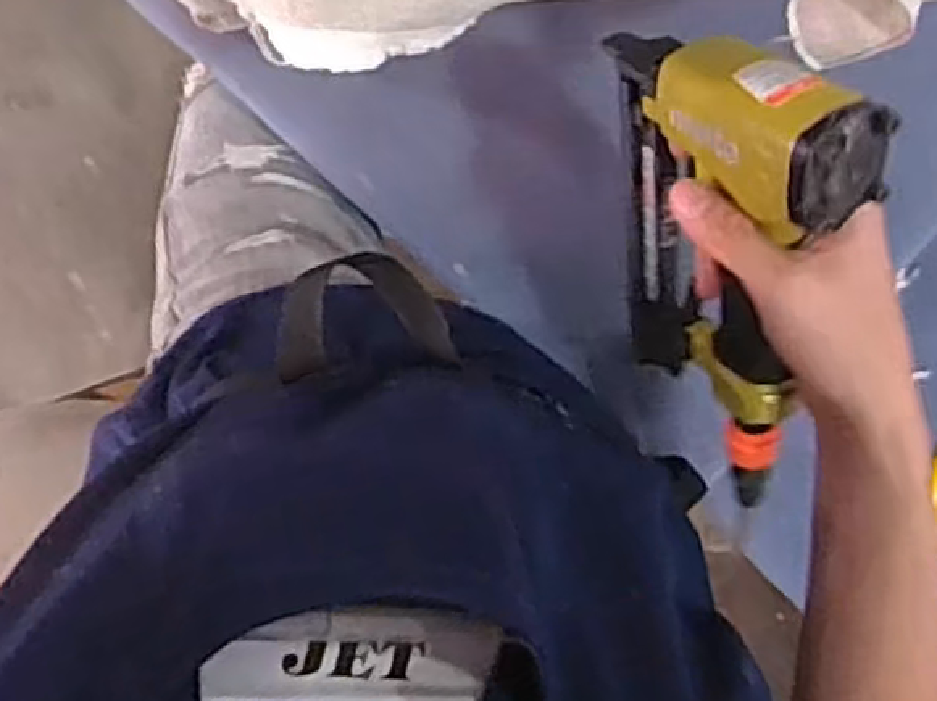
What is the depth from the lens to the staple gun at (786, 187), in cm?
50.1
